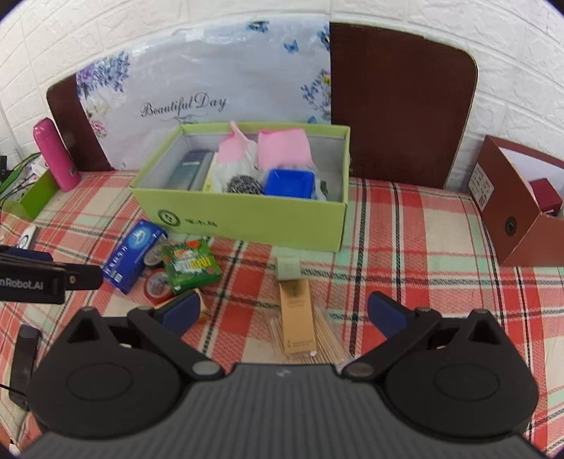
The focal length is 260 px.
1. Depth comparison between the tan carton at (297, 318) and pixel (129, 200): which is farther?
That would be pixel (129, 200).
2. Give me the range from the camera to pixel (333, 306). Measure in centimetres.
That's 28.3 centimetres.
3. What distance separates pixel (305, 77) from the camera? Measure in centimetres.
The depth is 31.1 centimetres.
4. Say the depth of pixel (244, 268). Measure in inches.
12.6 inches or so.
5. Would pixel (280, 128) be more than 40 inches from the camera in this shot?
no
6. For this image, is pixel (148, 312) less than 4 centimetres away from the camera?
no
